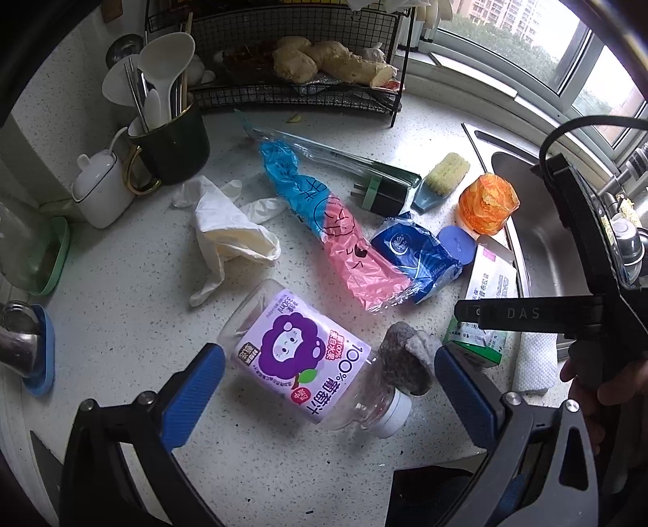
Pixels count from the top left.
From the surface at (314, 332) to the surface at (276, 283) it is 4 centimeters.
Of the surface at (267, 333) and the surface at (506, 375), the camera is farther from the surface at (506, 375).
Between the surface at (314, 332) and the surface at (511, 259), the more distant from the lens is the surface at (511, 259).
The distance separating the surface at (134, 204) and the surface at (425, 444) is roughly 41 centimeters.
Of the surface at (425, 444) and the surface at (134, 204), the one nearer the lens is the surface at (425, 444).
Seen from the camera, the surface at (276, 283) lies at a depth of 17 centimeters.
